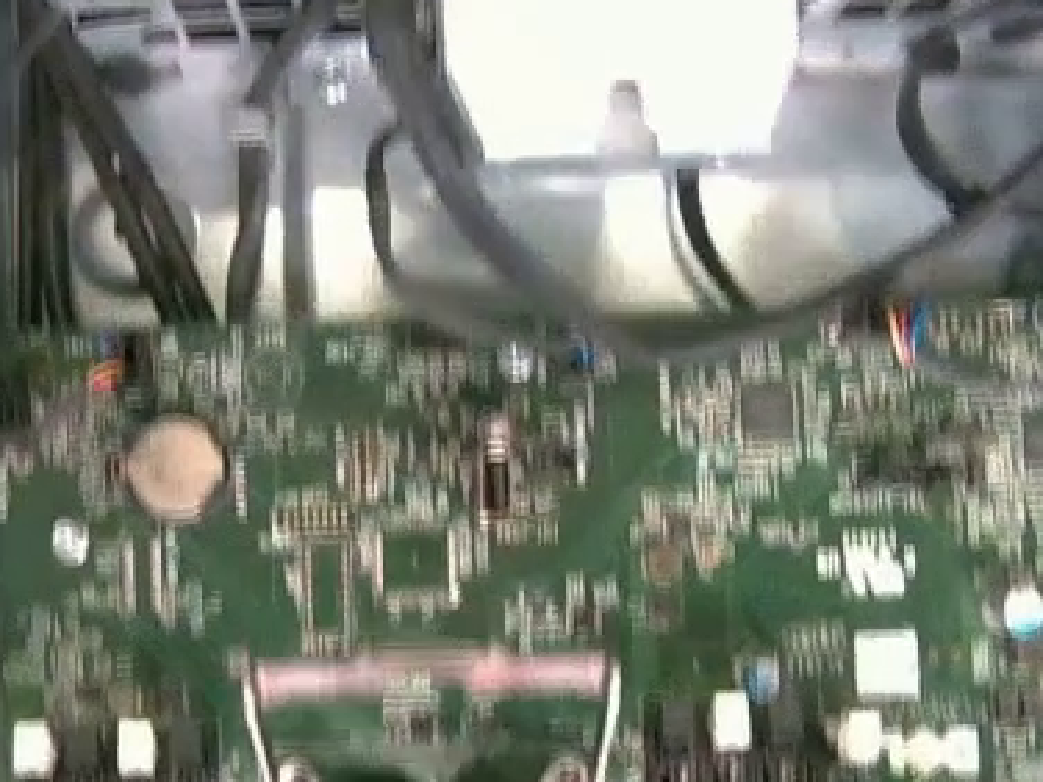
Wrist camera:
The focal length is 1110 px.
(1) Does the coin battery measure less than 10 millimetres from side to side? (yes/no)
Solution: No
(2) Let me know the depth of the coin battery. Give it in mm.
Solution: 225 millimetres
